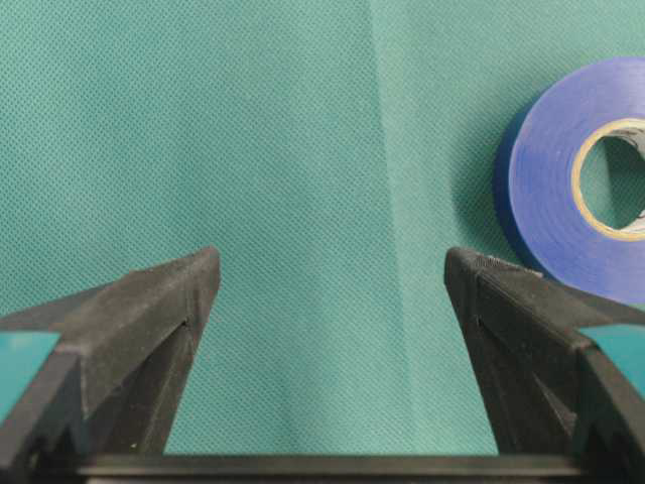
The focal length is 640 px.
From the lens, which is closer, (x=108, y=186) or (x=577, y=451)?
(x=577, y=451)

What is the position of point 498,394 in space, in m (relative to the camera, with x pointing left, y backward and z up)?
(-0.038, -0.130, -0.032)

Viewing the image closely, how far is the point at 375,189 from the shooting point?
0.209 m

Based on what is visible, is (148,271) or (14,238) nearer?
(148,271)

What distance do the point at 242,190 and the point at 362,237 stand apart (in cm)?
4.2

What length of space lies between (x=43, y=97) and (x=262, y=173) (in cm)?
7.5

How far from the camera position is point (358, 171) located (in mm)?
209

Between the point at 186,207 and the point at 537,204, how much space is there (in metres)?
0.110

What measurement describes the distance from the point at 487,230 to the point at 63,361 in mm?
151

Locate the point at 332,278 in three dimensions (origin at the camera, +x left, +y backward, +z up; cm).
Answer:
(-0.7, -20.9, -1.3)

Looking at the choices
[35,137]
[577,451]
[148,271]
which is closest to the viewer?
[577,451]

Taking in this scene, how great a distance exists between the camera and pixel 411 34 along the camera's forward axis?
0.209m

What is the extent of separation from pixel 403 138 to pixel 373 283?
0.159ft

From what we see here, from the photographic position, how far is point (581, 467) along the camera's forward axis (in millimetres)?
90

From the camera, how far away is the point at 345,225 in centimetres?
20.9

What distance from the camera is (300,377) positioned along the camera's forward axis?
20.9 centimetres

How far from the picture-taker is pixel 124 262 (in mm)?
208

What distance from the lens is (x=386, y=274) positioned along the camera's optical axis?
8.26 inches

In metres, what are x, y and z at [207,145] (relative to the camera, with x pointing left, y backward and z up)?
(0.034, -0.208, 0.030)

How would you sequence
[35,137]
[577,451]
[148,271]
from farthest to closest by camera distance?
[35,137], [148,271], [577,451]

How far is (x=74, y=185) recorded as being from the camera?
0.207 meters

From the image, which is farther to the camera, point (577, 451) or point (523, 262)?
point (523, 262)

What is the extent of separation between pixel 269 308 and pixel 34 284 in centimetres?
7.6
